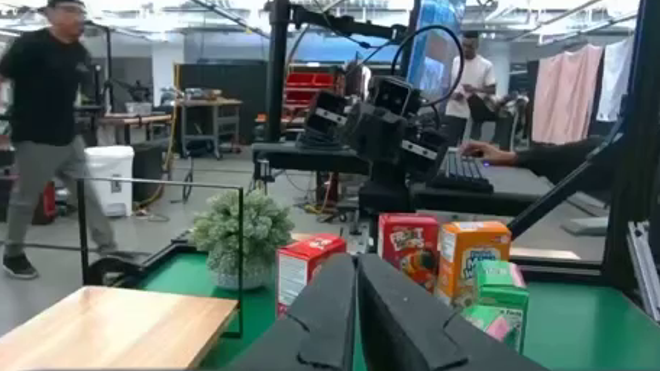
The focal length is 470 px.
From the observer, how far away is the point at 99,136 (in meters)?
4.429

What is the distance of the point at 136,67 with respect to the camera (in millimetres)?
5113

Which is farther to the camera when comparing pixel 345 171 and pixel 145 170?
pixel 145 170

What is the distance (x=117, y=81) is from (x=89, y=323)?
4.942m

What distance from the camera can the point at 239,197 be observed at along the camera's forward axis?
2.058 ft

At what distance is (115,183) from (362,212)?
3615 mm

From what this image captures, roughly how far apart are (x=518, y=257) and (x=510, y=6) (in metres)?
4.319

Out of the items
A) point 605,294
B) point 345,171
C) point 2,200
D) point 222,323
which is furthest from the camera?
point 2,200

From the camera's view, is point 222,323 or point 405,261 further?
point 405,261

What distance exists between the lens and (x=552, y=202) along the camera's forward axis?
731mm

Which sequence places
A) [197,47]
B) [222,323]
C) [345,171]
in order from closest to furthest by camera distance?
1. [222,323]
2. [345,171]
3. [197,47]

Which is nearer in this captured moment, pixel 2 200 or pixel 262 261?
pixel 262 261

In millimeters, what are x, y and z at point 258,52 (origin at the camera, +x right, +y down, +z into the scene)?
(-794, -1455, 5148)

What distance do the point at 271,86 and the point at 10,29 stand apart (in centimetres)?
529.5

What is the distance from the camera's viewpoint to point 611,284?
2.399ft

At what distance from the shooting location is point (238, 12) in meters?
5.016

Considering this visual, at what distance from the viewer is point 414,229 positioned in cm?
61.5

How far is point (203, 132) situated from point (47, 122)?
110.96 inches

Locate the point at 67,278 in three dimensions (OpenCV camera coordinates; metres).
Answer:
(-1.581, 0.561, 2.741)

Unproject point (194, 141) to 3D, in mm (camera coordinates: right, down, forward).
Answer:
(-1534, -498, 5256)

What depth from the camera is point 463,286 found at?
58.7 centimetres

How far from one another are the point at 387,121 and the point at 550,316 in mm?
341

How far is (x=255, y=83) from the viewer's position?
5.224m
